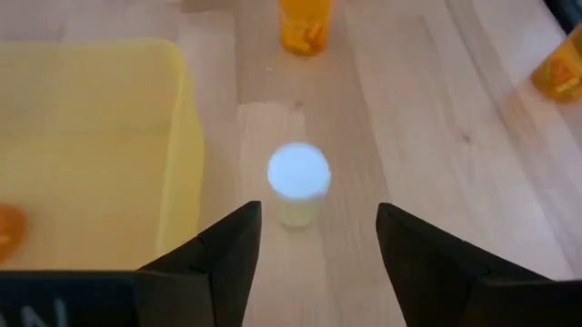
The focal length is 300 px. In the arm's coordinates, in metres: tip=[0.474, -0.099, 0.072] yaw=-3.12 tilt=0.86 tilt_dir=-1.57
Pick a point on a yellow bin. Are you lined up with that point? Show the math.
Yellow bin: pixel (91, 155)
Where the gripper would land if it went straight down: (308, 257)
Error right in the image ≈ -0.143 m
Error up in the image ≈ 0.063 m
Image right, in the arm's axes = (cos(yaw), sin(yaw)) = (cos(-3.12), sin(-3.12)) = (-1.000, -0.022)
Image up, in the arm's axes = (-sin(yaw), cos(yaw)) = (0.022, -1.000)
Move = error right × image right + error up × image up = -0.143 × (-1.000, -0.022) + 0.063 × (0.022, -1.000) = (0.144, -0.060) m
New position = tip + move = (0.474, -0.099) + (0.144, -0.060) = (0.618, -0.159) m
Distance to move = √(0.144² + (-0.060)²) = 0.156 m
Lined up (within 0.02 m)? 0.156 ≥ 0.02, so no
